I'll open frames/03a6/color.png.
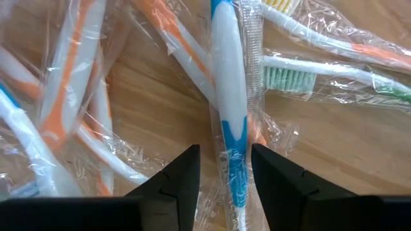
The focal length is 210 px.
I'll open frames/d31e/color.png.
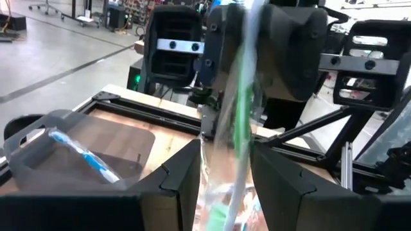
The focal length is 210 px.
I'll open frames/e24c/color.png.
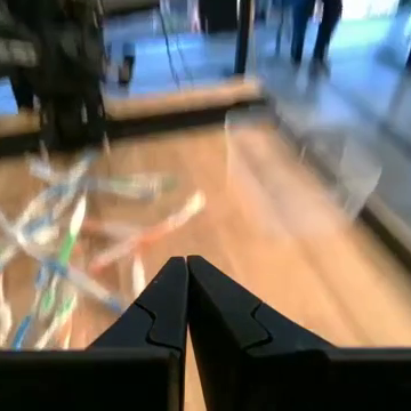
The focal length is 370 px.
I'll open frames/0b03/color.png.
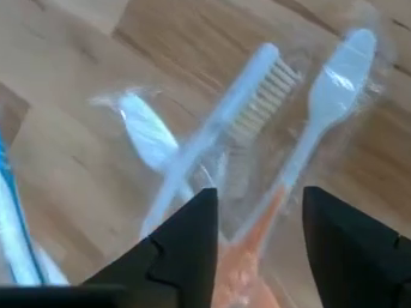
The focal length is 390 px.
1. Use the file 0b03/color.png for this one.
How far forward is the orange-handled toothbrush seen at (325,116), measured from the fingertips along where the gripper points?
about 3.5 centimetres
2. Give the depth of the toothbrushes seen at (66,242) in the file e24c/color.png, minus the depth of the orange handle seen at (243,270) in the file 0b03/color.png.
32.2 centimetres
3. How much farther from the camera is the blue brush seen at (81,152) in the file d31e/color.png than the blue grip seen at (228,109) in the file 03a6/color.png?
27.9 centimetres
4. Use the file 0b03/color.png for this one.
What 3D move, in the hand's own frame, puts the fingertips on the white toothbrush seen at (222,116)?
left by 1.3 centimetres / up by 1.0 centimetres / forward by 4.4 centimetres
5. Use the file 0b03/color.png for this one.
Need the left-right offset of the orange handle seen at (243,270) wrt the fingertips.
left by 0.5 centimetres
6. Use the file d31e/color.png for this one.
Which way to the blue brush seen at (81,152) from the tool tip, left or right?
left
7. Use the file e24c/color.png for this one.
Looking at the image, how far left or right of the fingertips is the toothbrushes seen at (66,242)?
left by 12.5 centimetres
